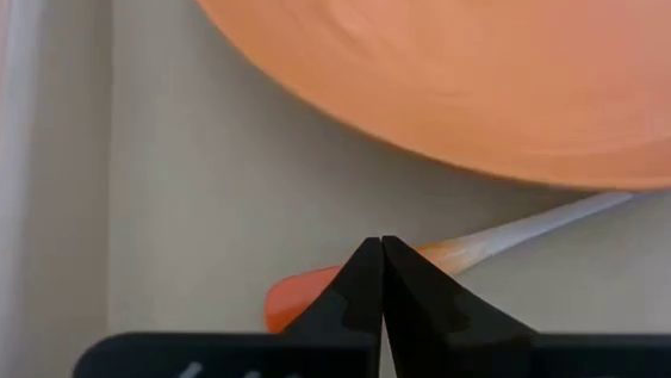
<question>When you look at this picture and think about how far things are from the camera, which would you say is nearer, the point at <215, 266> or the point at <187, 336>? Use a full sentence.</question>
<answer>Of the point at <215, 266> and the point at <187, 336>, the camera is closer to the point at <187, 336>.</answer>
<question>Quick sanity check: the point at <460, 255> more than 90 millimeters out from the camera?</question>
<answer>Yes.</answer>
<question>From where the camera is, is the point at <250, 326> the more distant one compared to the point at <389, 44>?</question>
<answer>No.</answer>
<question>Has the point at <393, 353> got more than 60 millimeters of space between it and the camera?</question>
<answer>Yes.</answer>
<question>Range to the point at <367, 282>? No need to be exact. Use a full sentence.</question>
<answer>The camera sees the point at <367, 282> at a depth of 76 millimeters.</answer>
